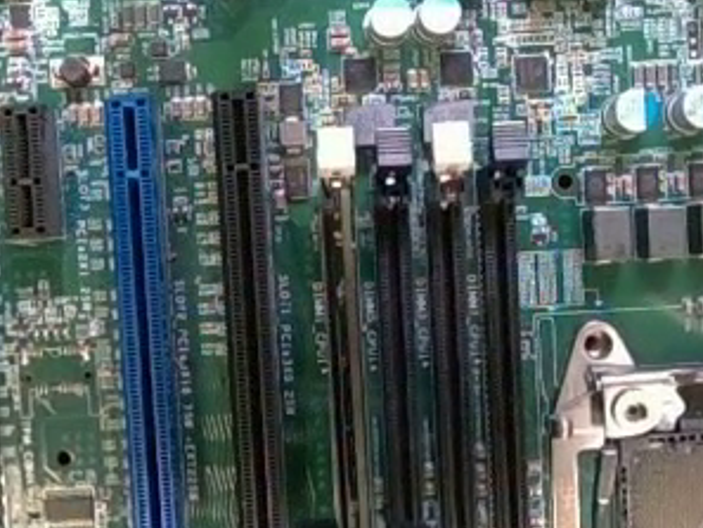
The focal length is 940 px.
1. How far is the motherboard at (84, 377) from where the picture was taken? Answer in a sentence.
The range from the camera to the motherboard at (84, 377) is 0.184 meters.
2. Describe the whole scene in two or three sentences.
The photo shows a close view of a green computer circuit board covered in small electronic components. Several long slots run up and down the board, most of them black and one bright blue, with white and dark latches at the top of some. At the lower right is part of a metal bracket around a socket, and round silver capacitors sit near the top.
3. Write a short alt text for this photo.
Close-up of a green motherboard with a blue slot, several black slots and part of a metal socket bracket.
